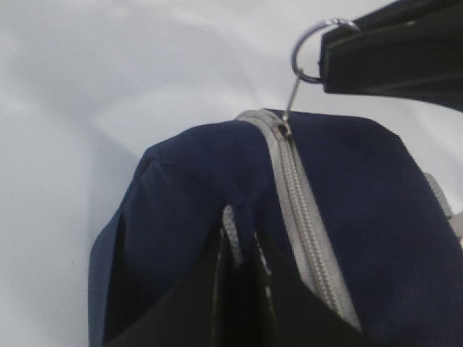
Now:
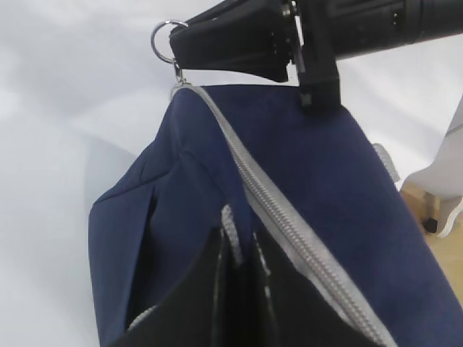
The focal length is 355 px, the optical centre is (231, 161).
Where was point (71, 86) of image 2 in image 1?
[101, 82]
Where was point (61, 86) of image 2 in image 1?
[89, 80]
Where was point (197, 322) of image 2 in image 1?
on the gripper
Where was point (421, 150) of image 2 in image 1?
[458, 194]
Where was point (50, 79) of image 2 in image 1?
[78, 72]
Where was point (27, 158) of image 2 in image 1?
[45, 157]
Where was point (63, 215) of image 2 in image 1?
[77, 226]
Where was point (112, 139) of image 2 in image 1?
[139, 145]
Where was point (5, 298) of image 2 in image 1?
[2, 317]
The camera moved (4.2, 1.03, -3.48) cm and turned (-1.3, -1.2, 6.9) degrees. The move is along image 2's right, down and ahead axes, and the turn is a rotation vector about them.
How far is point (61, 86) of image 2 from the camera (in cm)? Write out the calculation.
Same point in image 1: (89, 80)
Lens distortion: small
With the camera's turn undone = (89, 80) rotated by (1.3, 1.2, -6.9) degrees = (88, 89)
Shift in x = 88 - 61 = 27 px
Pixels from centre = 88 - 231 = -143 px
Depth = (focal length * move right - pixels from centre * move ahead) / shift = (355 * 4.2 - (-143) * (-3.48)) / 27 = (1491 - 497.64) / 27 = 993.36 / 27 = 36.8 cm
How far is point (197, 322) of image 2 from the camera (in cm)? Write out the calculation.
Same point in image 1: it moves with the camera, so can't triangulate
Depth ≈ 6.8 cm
